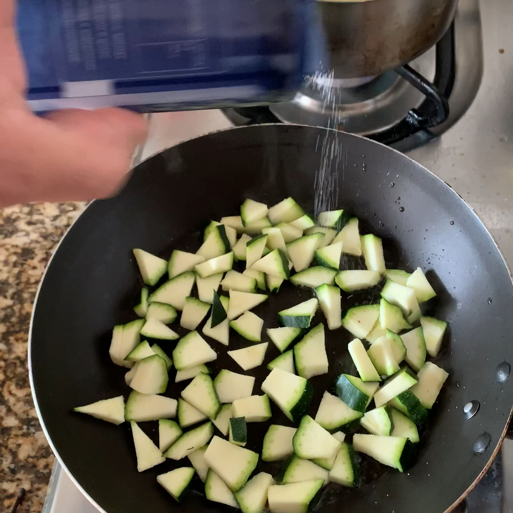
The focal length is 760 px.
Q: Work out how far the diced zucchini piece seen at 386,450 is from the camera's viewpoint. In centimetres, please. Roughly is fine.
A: 41 centimetres
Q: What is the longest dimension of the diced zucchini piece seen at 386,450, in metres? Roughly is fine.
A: 0.03 metres
